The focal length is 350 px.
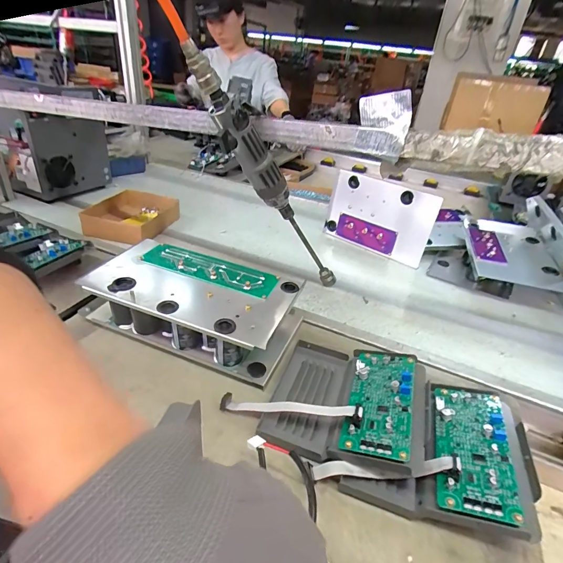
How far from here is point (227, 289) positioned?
1.603 feet

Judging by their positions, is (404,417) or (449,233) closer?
(404,417)

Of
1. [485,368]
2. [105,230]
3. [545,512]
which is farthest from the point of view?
[105,230]

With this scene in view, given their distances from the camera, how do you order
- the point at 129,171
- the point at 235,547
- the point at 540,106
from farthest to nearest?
the point at 540,106
the point at 129,171
the point at 235,547

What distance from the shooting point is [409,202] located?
0.702 metres

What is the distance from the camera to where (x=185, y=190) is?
967mm

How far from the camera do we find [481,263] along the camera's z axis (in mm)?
659

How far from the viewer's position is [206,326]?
16.88 inches

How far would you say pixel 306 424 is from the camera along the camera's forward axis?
39.7cm

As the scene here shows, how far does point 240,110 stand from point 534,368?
52.9cm

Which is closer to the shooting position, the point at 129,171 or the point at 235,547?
the point at 235,547

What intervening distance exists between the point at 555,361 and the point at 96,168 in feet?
3.257

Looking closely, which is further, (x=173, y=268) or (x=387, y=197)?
(x=387, y=197)

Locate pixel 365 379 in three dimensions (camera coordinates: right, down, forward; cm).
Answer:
(9.8, 11.4, 41.3)

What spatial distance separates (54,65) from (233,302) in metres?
1.364

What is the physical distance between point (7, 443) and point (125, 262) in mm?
431

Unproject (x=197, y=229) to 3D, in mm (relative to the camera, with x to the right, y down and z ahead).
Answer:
(-186, -114, 780)

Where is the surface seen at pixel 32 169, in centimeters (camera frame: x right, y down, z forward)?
(-54.6, -24.5, 77.5)

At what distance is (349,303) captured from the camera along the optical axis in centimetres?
60.8

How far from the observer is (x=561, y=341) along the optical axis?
573 millimetres

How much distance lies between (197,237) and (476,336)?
21.93 inches

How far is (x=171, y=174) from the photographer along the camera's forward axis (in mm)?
1049

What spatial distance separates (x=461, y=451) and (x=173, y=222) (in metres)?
0.657
